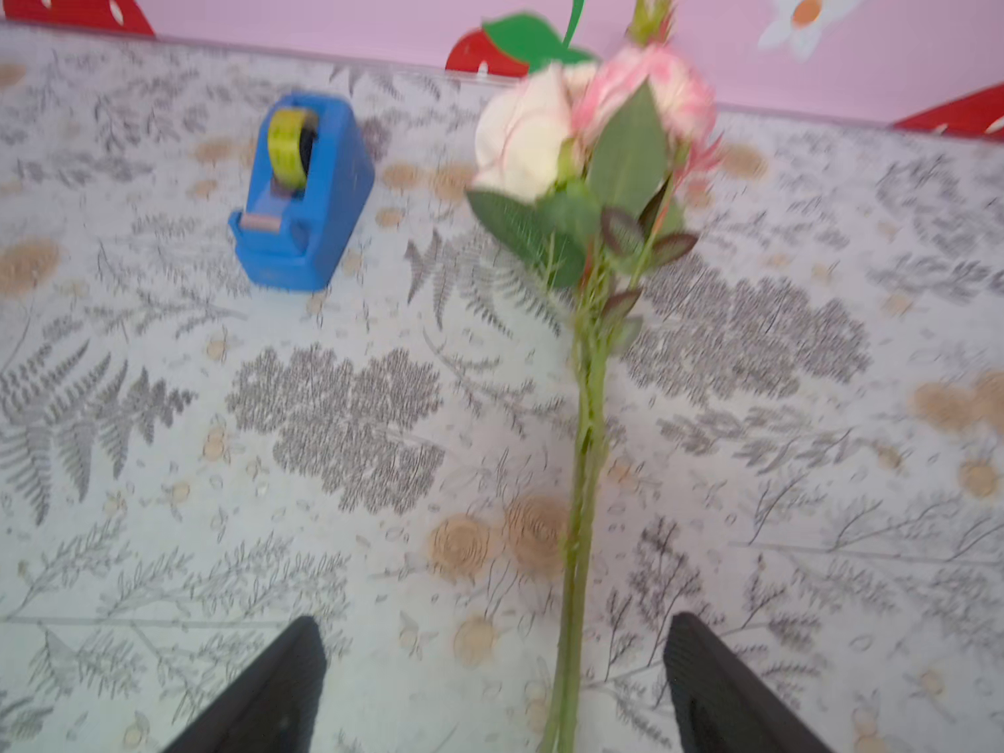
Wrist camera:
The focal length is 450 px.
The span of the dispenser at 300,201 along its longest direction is twelve centimetres.
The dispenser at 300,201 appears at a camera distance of twenty-eight centimetres.
